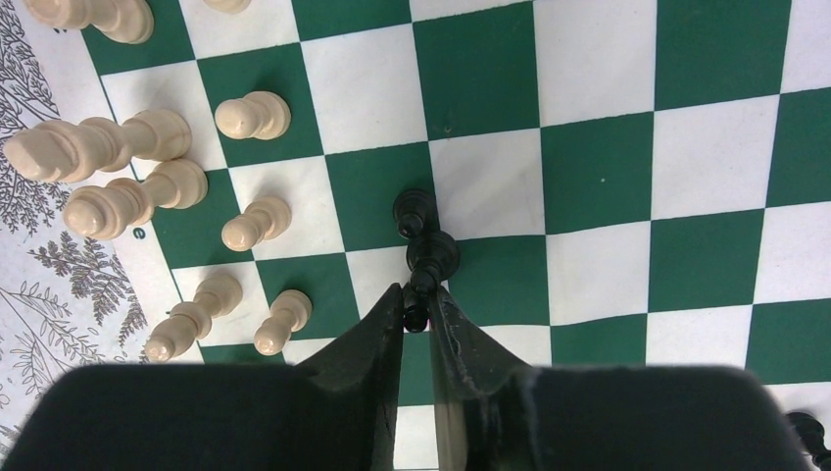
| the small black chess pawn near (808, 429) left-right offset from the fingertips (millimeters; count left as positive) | -154 |
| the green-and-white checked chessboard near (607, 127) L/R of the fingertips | right |
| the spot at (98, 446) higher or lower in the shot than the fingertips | lower |
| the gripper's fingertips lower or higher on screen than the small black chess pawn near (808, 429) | higher |
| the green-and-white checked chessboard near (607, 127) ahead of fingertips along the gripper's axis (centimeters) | 3 |
